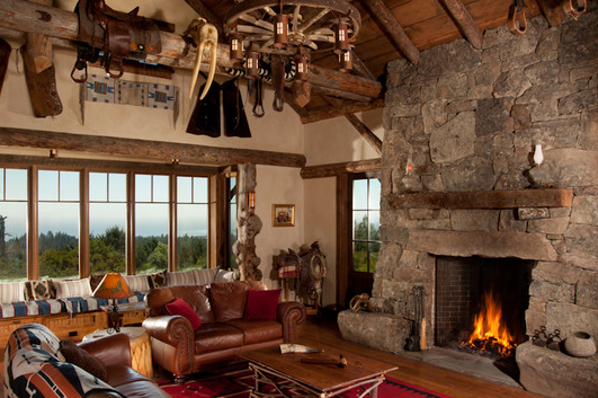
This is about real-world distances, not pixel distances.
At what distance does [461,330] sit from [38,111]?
5.95m

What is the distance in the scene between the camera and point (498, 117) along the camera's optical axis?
542 cm

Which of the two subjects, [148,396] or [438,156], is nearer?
[148,396]

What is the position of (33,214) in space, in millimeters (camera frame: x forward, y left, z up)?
(7271, 3935, -234)

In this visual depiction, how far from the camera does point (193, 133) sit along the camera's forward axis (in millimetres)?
7613

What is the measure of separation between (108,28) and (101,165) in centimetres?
363

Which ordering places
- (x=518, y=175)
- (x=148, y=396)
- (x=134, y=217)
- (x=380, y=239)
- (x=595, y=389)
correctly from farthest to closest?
1. (x=134, y=217)
2. (x=380, y=239)
3. (x=518, y=175)
4. (x=595, y=389)
5. (x=148, y=396)

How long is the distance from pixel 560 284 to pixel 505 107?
1894 millimetres

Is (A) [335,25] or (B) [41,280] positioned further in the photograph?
(B) [41,280]

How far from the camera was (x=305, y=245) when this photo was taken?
8760 millimetres

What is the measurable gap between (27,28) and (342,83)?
3.58m

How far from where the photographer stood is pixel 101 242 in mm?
7857

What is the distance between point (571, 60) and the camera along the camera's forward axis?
4.86 m

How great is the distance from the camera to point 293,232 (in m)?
8.72

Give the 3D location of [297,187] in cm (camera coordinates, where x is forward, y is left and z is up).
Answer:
(881, 2, 20)

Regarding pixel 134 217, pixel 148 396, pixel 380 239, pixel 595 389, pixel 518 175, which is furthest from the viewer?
pixel 134 217

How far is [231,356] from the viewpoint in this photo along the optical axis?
5250mm

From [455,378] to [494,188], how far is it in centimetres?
203

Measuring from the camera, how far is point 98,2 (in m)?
4.64

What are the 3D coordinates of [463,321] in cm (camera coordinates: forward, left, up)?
(608, -200, -150)

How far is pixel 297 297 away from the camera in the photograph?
8.45 m

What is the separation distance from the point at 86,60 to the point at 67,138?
189 centimetres

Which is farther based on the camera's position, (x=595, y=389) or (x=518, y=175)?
(x=518, y=175)
